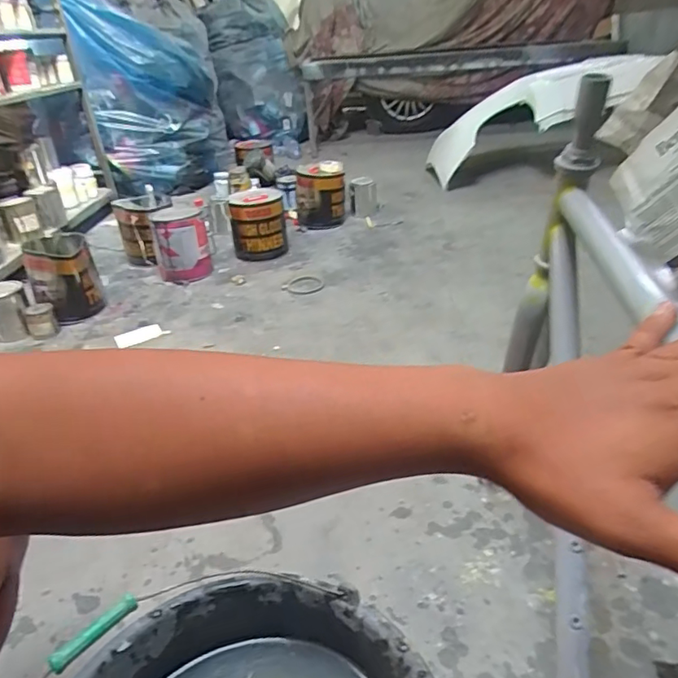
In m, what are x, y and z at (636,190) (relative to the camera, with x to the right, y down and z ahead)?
(0.447, -0.224, 0.794)

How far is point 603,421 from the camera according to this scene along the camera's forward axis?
0.23 metres

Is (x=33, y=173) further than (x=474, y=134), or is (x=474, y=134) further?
(x=474, y=134)

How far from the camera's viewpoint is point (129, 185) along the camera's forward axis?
239.4 cm

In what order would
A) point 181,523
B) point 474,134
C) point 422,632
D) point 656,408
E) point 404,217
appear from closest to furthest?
point 656,408 → point 181,523 → point 422,632 → point 404,217 → point 474,134

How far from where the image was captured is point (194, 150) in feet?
7.94

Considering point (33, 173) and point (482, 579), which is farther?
point (33, 173)

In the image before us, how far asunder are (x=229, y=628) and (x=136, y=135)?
2300mm

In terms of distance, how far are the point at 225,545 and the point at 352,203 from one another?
1.55 meters

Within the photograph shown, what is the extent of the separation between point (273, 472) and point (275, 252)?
1.55 meters

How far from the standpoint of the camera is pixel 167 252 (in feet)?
5.27

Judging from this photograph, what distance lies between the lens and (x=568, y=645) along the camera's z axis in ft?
1.59

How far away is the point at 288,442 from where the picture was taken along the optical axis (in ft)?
0.79

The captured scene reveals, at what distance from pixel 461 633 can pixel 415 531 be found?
0.535 feet

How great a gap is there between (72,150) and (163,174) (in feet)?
1.28

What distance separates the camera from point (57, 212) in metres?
1.90

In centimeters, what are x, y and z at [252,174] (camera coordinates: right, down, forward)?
(-37.1, -70.9, 227.3)

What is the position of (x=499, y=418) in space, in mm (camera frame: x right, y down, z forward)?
(71, 35, 236)

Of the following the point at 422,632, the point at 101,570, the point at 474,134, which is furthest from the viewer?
the point at 474,134

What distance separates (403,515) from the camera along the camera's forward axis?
2.712 ft

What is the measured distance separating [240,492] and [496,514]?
65.7cm

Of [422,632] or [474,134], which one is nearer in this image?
[422,632]

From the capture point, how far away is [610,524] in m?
0.21
